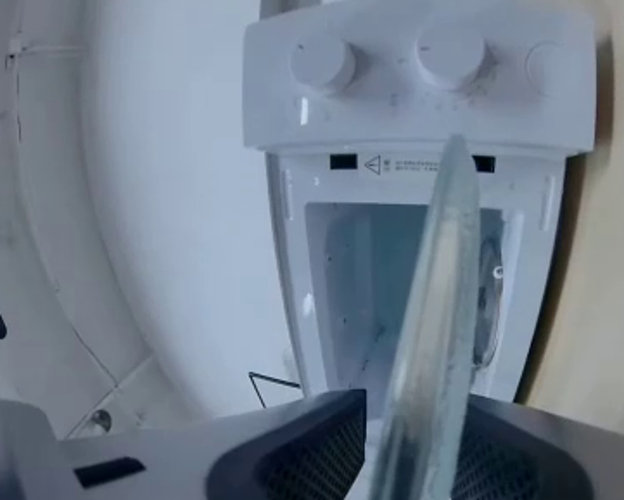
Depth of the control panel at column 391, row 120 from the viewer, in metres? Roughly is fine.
Approx. 0.15 m.
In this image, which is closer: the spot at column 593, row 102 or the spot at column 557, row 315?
The spot at column 593, row 102.
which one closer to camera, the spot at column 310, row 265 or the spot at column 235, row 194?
The spot at column 310, row 265.
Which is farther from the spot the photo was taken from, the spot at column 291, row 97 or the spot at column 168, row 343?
The spot at column 168, row 343.
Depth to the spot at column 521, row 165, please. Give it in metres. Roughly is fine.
Approx. 0.14 m.
